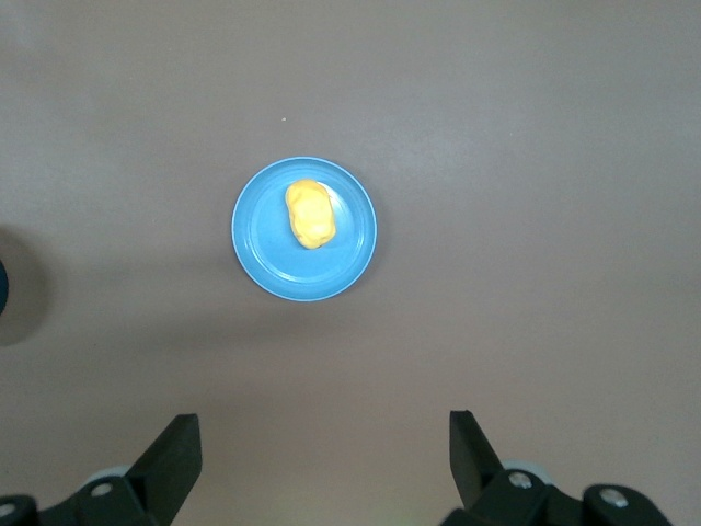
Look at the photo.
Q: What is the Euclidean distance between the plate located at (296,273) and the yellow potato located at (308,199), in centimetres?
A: 11.2
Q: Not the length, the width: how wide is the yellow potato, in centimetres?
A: 5.7
